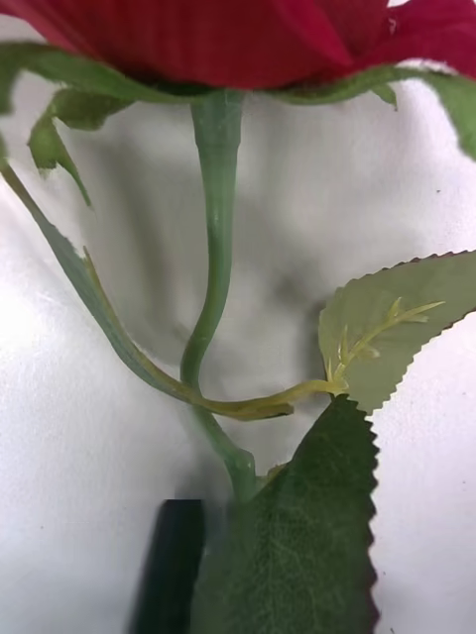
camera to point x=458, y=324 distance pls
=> 0.099 metres
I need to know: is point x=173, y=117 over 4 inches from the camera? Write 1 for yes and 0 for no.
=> 0
